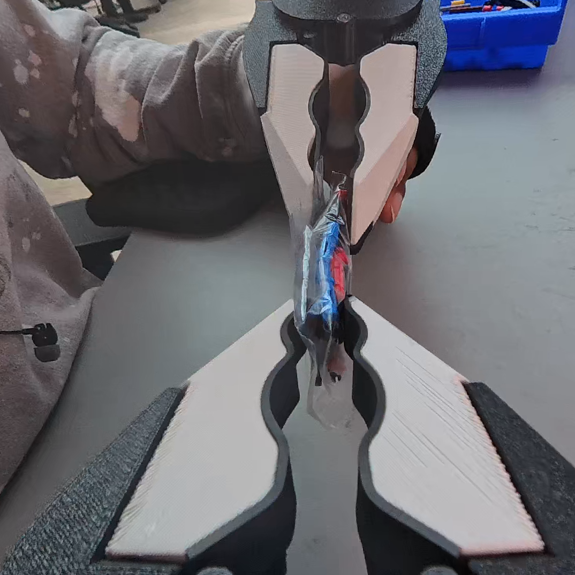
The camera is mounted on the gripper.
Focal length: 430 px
Could you check which is nearer to the camera, the point at (565,194) or the point at (127,502)?

the point at (127,502)

Tell me the distance from the viewpoint to the point at (109,333).

approx. 29.6 centimetres

Order the point at (243,485) and the point at (16,242) by distance to the camera: which is closest?

the point at (243,485)

Would you say the point at (439,429) lies more than 19 centimetres from where the camera is?

nope

What depth does the camera see the point at (445,495) at?

approx. 6.5 centimetres

